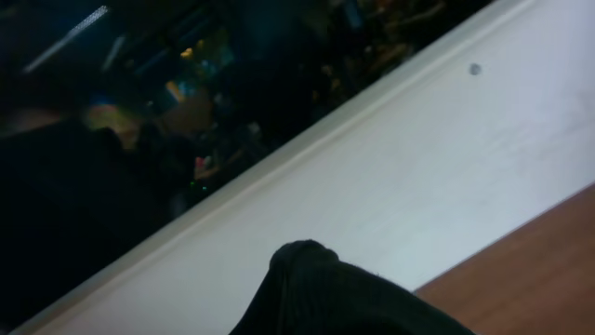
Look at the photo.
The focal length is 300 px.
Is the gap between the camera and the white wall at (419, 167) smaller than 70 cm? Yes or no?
yes
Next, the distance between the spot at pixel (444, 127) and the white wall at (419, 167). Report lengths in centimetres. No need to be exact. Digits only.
8
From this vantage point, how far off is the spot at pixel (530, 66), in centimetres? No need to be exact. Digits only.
50
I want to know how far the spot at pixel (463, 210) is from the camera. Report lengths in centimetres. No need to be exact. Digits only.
57
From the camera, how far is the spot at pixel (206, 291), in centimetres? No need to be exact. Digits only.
56
